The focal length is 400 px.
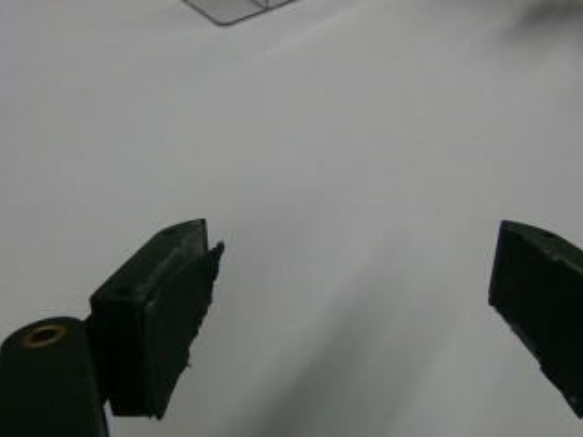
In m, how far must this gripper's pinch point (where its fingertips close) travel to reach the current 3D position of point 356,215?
0.094

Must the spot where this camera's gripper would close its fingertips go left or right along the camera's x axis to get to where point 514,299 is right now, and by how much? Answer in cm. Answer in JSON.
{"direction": "right", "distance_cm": 3.3}

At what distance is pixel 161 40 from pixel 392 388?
0.860ft

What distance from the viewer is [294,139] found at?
9.17 inches

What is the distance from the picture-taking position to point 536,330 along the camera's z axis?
3.14 inches

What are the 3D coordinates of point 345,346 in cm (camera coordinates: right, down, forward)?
(2.3, 5.4, 16.5)

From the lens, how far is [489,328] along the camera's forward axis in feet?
0.568

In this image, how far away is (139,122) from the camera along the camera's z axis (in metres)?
0.232

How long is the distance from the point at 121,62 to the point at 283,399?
0.229 metres

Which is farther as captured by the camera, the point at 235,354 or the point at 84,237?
the point at 84,237

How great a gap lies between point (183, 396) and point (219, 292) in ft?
0.143

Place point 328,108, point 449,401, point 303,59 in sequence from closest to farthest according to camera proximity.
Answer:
1. point 449,401
2. point 328,108
3. point 303,59

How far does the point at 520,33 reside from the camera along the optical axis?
0.323 meters

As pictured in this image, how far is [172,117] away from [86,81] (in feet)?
0.205

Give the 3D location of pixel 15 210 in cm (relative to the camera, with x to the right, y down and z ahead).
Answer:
(-13.0, -0.4, 19.4)

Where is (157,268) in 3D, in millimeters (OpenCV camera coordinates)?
(-25, 9, 76)

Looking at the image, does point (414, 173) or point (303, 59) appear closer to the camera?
point (414, 173)

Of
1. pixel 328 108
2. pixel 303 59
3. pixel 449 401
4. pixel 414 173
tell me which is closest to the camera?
pixel 449 401

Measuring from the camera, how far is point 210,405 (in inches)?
5.88

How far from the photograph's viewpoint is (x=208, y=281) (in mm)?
96

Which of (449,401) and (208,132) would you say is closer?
(449,401)

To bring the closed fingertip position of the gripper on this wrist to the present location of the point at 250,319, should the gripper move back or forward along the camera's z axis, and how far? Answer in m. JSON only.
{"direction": "forward", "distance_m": 0.057}

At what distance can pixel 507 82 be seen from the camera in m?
0.281

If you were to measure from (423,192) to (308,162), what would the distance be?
6.6 cm

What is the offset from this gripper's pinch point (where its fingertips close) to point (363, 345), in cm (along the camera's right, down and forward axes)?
(1.4, 4.6, 5.3)

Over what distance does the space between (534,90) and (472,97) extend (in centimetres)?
5.5

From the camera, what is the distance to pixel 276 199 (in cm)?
20.7
